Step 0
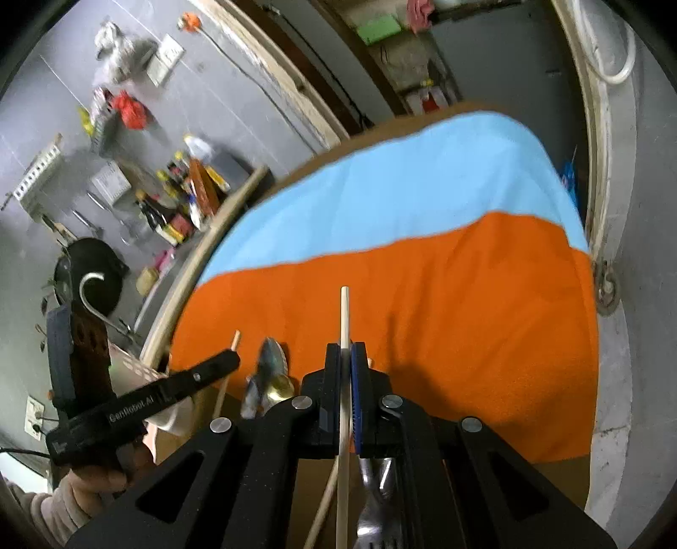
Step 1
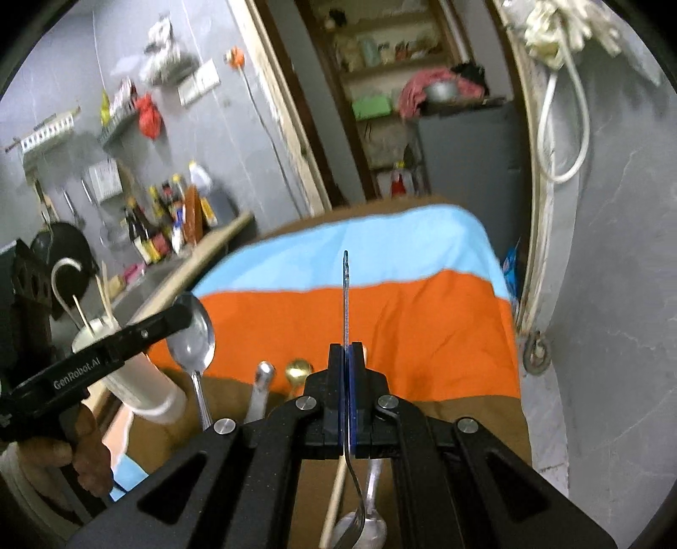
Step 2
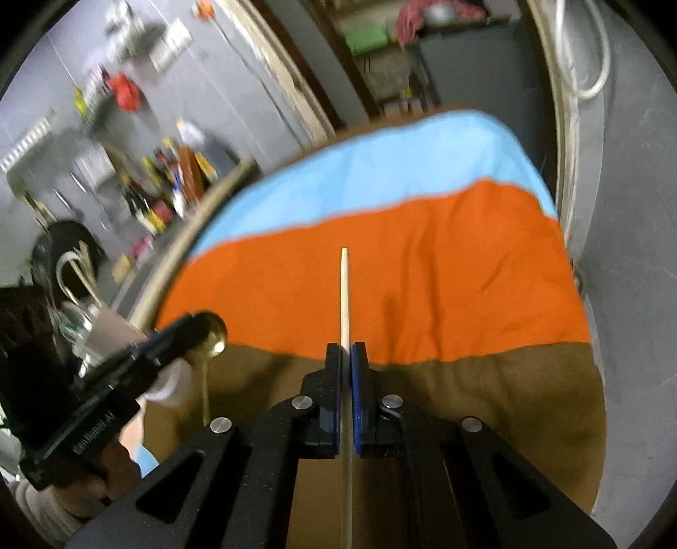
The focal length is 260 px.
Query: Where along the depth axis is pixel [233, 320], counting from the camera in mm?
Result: 247
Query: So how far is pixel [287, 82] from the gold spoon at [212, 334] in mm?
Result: 667
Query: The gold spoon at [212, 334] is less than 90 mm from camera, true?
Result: no
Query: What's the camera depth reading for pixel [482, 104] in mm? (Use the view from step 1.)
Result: 747
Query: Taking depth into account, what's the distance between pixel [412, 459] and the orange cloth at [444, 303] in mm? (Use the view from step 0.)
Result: 115
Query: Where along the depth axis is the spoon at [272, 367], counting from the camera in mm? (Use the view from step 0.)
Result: 193
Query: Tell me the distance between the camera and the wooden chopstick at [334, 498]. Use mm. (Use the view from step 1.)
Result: 139
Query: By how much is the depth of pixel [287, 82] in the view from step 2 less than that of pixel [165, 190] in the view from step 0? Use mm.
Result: 233
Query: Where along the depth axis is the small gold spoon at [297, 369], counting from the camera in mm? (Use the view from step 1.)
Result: 243
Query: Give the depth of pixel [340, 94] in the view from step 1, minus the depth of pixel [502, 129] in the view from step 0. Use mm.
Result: 1293
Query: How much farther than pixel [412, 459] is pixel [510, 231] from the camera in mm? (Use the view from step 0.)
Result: 91
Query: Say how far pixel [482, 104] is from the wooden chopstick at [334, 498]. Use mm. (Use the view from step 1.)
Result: 1215
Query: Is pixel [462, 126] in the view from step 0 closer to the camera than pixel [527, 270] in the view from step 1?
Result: yes
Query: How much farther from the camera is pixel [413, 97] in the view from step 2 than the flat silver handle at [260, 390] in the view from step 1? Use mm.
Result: 1003
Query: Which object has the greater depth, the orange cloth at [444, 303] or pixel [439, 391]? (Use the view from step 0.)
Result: orange cloth at [444, 303]
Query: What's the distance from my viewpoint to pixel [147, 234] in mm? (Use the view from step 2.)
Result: 835
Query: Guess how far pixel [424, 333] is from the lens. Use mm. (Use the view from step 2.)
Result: 153
